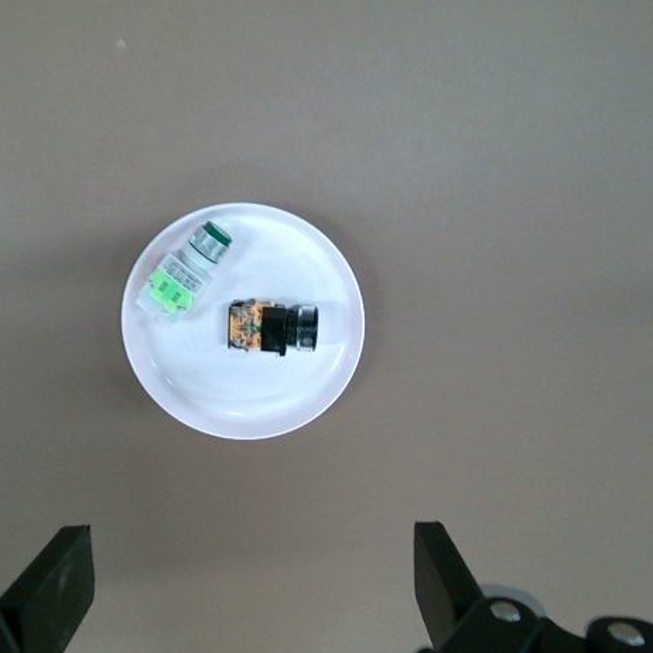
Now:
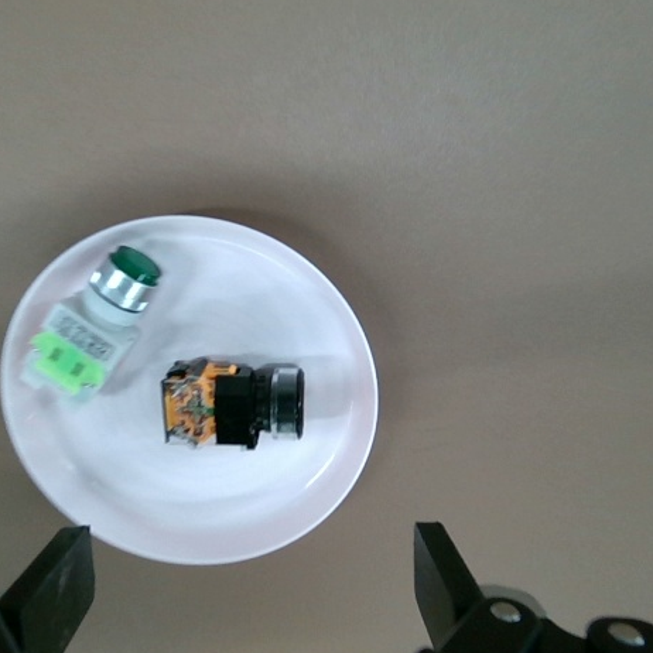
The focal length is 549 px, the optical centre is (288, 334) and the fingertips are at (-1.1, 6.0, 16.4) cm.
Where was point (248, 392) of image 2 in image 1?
[283, 317]
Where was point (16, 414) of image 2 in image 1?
[126, 329]
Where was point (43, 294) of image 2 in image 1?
[157, 248]
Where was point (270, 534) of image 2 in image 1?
[285, 421]
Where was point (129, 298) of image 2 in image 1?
[213, 253]
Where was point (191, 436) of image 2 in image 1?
[244, 344]
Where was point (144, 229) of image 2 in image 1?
[223, 211]
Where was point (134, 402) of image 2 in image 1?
[204, 325]
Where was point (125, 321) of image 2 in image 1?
[209, 268]
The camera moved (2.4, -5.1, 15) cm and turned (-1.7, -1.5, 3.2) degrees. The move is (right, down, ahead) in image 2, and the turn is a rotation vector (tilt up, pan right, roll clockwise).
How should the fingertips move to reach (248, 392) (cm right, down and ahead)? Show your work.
In image 1: (283, 317)
Lens distortion: small
Corrected for the turn = (283, 317) rotated by (1.7, 1.5, -3.2) degrees = (296, 301)
Parallax in y = 301 - 392 = -91 px
Pixels from centre = 301 - 334 = -33 px
Depth = (focal length * move down - pixels from centre * move ahead) / parallax = (549 * (-5.1) - (-33) * 15) / (-91) = (-2799.9 - (-495)) / (-91) = -2304.9 / (-91) = 25.3 cm
Right of the camera = (x - centre x) * depth / focal length = (248 - 288) * 25.3 / 549 = -1.8 cm
Down from the camera = (y - centre y) * depth / focal length = (392 - 334) * 25.3 / 549 = 2.7 cm
From the fingertips = (right, down, depth) - fingertips = (-1.8, 2.7, 25.3) - (-1.1, 6.0, 16.4) = (-0.7, -3.3, 8.9) cm
Between the fingers? no
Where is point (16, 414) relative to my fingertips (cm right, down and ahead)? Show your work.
In image 1: (126, 329)
Lens distortion: small
Corrected for the turn = (126, 329) rotated by (1.7, 1.5, -3.2) degrees = (141, 321)
Parallax in x = 141 - 16 = 125 px
Pixels from centre = 141 - 288 = -147 px
Depth = (focal length * move right - pixels from centre * move ahead) / parallax = (549 * 2.4 - (-147) * 15) / 125 = (1317.6 - (-2205)) / 125 = 3522.6 / 125 = 28.2 cm
Right of the camera ~ -14.1 cm
Down from the camera ~ 4.2 cm
From the fingertips = (right, down, depth) - fingertips = (-14.1, 4.2, 28.2) - (-1.1, 6.0, 16.4) = (-13.0, -1.8, 11.8) cm
Between the fingers? no
